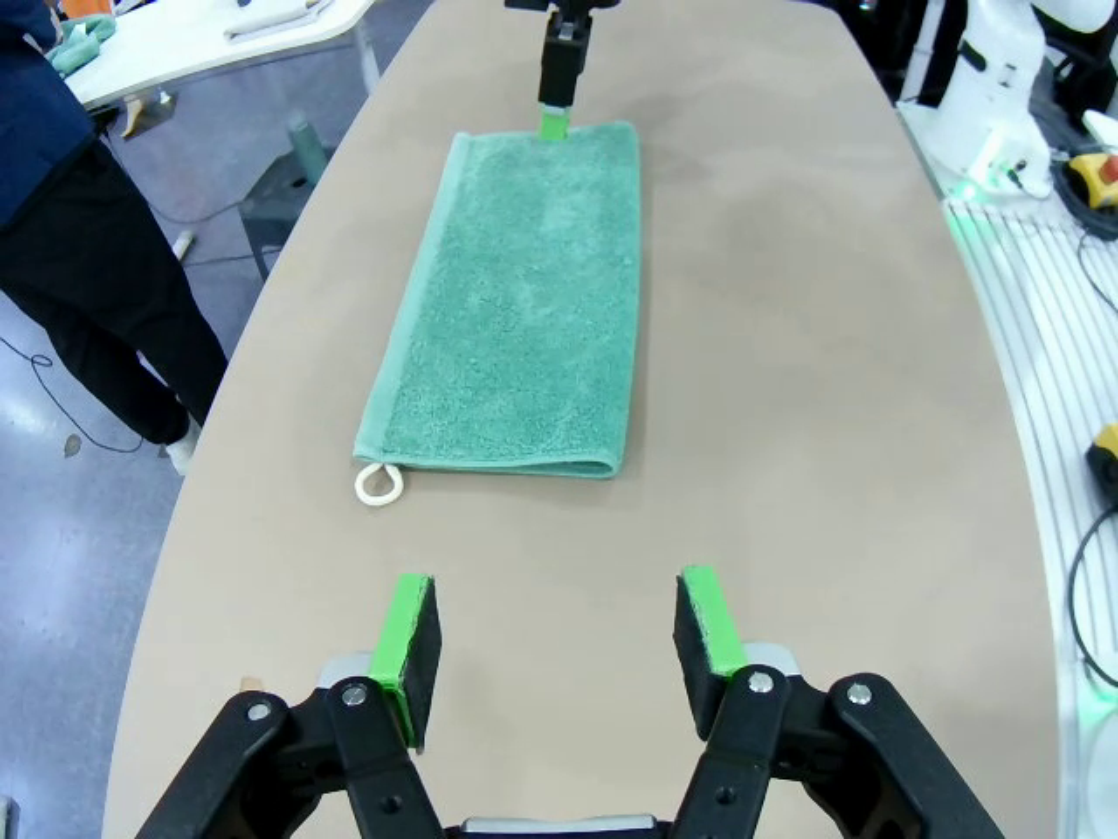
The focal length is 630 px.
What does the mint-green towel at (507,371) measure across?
About 17.5 centimeters

